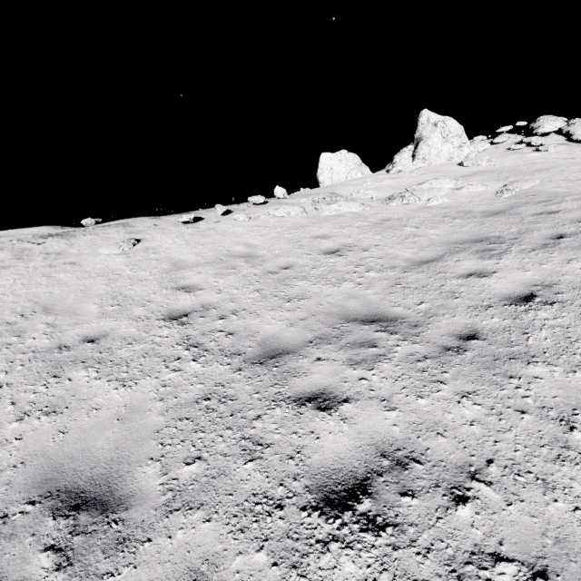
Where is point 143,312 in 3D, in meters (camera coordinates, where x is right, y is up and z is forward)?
(-2.83, -0.43, 5.62)

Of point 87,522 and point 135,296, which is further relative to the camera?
point 135,296

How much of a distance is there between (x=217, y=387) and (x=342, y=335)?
1.98 meters

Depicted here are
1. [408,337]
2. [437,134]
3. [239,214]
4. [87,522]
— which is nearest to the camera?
[87,522]

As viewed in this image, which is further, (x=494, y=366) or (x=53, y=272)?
(x=53, y=272)

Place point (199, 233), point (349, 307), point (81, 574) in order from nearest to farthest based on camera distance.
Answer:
point (81, 574) < point (349, 307) < point (199, 233)

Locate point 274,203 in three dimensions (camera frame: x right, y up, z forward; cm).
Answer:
(-70, 384, 1285)

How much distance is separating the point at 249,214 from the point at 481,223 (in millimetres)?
7763

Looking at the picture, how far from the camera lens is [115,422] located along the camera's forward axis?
3.44 metres

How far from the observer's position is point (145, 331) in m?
5.08

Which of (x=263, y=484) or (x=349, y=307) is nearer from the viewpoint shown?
(x=263, y=484)

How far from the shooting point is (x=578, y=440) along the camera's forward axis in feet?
8.10

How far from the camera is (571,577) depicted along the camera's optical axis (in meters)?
1.74

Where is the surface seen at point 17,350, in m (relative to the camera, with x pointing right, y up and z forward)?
(-4.31, -0.95, 4.59)

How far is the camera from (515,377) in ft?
10.5

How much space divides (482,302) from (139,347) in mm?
5574

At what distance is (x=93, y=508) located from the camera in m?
2.51

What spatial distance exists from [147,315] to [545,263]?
7423mm

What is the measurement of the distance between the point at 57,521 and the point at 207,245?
706 centimetres

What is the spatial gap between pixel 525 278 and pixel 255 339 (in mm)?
4740

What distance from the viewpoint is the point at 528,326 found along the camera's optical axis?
3.96 meters

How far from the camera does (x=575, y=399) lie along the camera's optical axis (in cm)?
283

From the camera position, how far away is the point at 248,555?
2.08m
